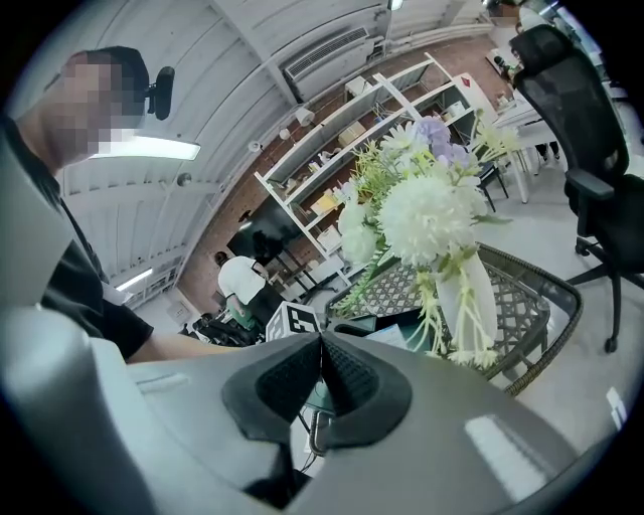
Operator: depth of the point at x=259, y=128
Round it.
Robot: From where the picture was taken, the point at x=259, y=128 is about 6 feet away.
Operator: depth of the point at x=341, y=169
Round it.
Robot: From where the picture was taken, the point at x=341, y=169 is about 7 feet away.
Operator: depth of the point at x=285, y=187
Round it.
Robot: From where the picture was taken, the point at x=285, y=187 is about 7 feet away.
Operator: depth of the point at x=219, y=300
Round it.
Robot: From where the picture was taken, the point at x=219, y=300 is about 9 feet away.
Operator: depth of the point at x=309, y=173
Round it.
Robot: From where the picture was taken, the point at x=309, y=173 is about 7 feet away.
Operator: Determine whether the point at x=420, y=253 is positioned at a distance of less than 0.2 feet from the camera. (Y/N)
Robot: N
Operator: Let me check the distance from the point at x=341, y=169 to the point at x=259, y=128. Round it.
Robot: In the real scene, the point at x=341, y=169 and the point at x=259, y=128 are separated by 5 feet, point to point.
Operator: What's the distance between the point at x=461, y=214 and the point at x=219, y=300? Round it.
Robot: Taking depth into account, the point at x=461, y=214 and the point at x=219, y=300 are 12 feet apart.
